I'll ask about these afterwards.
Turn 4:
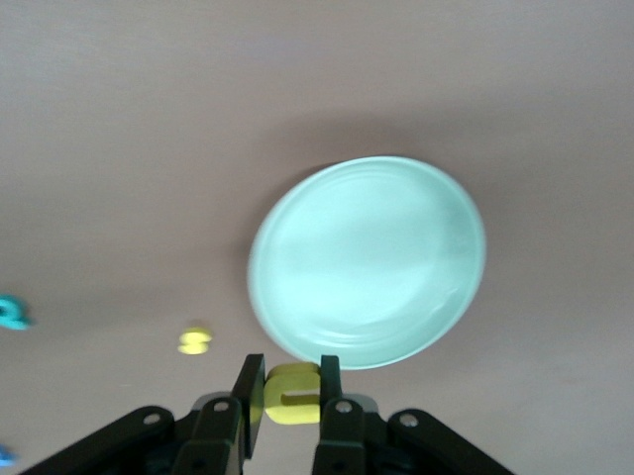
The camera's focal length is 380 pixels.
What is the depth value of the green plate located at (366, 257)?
34 centimetres.

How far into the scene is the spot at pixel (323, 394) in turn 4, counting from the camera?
13 centimetres.

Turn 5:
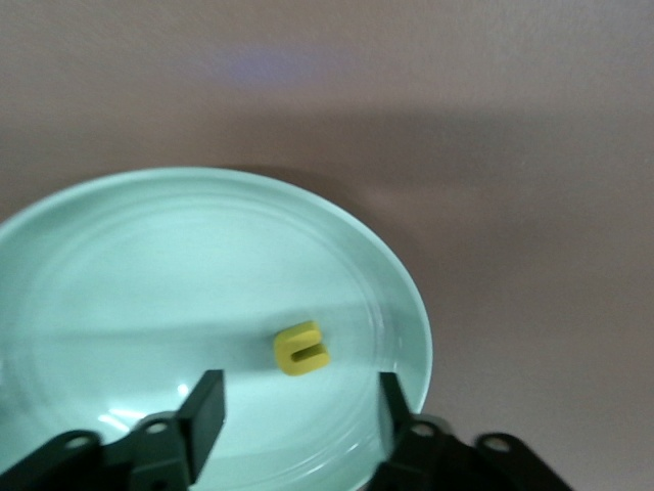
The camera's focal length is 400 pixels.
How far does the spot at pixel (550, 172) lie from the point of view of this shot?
18 centimetres.

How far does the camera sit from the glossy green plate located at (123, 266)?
16 centimetres.

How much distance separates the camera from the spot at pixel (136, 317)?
17 centimetres.

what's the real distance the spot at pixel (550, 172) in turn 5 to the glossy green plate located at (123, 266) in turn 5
19 centimetres.

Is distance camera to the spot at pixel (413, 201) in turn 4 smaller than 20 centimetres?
No.

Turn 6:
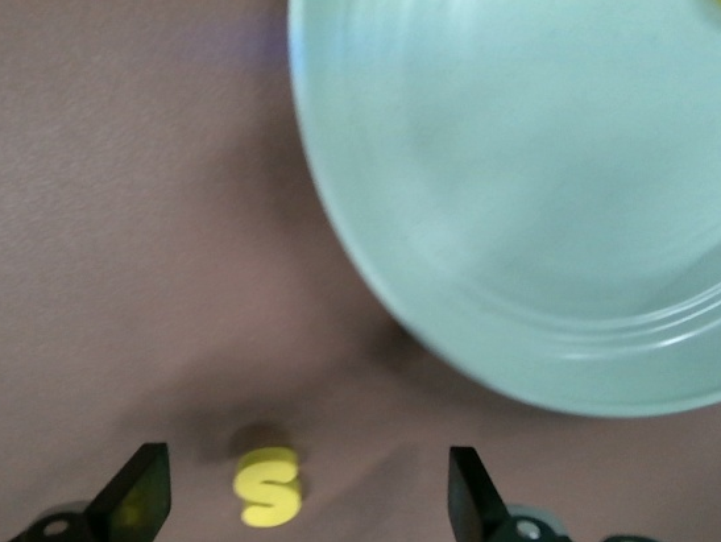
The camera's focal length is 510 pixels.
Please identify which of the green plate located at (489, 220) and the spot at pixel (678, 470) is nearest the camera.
The green plate located at (489, 220).

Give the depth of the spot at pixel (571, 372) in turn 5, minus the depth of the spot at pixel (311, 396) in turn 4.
8 centimetres.

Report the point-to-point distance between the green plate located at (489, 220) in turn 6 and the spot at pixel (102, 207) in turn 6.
11 centimetres.

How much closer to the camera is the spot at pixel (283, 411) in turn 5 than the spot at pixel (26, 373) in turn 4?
14 centimetres.

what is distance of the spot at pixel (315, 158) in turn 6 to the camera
12 centimetres.

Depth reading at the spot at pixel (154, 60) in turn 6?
14 centimetres.

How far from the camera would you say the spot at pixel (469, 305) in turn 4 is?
38 centimetres.

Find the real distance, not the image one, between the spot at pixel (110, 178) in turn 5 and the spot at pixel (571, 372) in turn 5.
26 centimetres.

